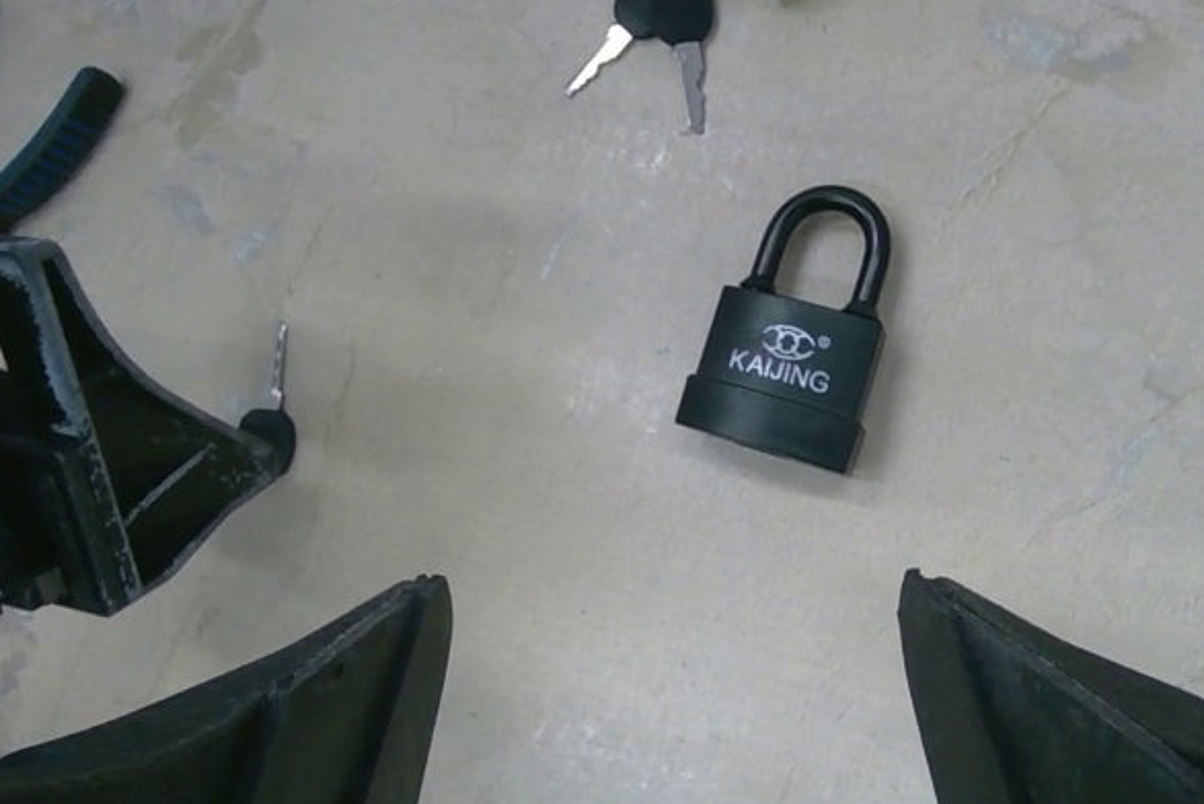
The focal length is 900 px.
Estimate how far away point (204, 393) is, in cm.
37.3
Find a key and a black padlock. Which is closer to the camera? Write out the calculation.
Key: pixel (631, 11), depth: about 31.9 cm
Black padlock: pixel (777, 387), depth: about 27.2 cm
Depths: 27.2 < 31.9
Closer to the camera: black padlock
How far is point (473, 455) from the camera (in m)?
0.33
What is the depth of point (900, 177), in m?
0.29
